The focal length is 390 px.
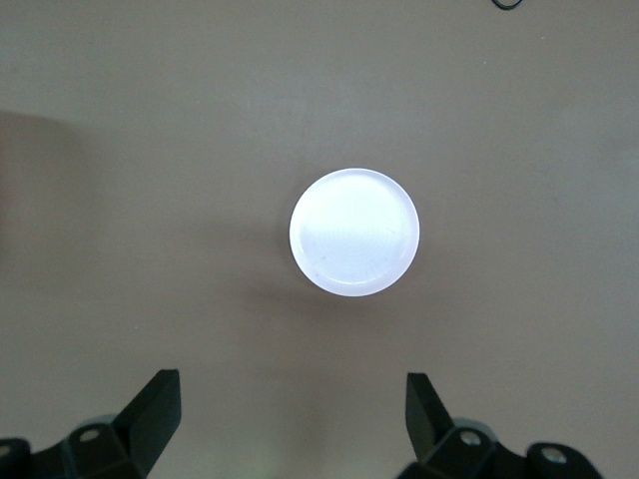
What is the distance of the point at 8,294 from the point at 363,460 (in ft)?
2.019

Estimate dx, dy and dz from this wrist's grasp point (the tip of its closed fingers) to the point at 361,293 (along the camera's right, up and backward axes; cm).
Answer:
(7.0, -1.9, -41.0)

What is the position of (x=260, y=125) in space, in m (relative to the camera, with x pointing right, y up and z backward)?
(-0.086, 0.161, -0.537)

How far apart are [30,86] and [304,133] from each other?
0.379 metres

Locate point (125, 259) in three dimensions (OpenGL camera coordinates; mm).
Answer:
(-292, -28, -570)

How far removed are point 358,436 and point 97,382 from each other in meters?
0.428

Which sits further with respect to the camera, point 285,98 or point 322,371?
point 322,371

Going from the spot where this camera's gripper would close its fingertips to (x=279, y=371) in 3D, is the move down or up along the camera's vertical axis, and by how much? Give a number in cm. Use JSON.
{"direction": "down", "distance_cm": 14.6}

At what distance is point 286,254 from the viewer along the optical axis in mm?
572

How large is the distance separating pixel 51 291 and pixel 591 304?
826mm

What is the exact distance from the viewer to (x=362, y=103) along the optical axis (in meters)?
0.533

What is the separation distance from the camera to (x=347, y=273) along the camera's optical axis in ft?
1.886

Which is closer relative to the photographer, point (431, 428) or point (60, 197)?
point (431, 428)

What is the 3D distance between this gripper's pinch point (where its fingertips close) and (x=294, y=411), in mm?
505

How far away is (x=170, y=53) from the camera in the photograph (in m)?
0.518

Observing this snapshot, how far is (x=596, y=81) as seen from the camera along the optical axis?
20.92 inches

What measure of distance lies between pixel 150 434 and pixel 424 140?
0.508m

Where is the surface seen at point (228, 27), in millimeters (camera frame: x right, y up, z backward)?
(-126, 286, -513)

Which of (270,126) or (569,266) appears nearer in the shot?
(270,126)

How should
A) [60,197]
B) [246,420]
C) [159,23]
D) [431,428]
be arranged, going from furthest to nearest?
[246,420]
[60,197]
[159,23]
[431,428]

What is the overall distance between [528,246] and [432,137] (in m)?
0.220

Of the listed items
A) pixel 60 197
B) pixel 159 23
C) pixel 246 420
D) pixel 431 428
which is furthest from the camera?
pixel 246 420

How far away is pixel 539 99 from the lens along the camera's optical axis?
1.756 feet

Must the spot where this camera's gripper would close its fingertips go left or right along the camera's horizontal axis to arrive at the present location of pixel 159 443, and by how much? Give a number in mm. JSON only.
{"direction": "left", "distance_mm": 45}

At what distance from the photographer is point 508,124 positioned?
0.541 meters

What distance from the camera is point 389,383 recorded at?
0.612 m

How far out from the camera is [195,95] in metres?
0.528
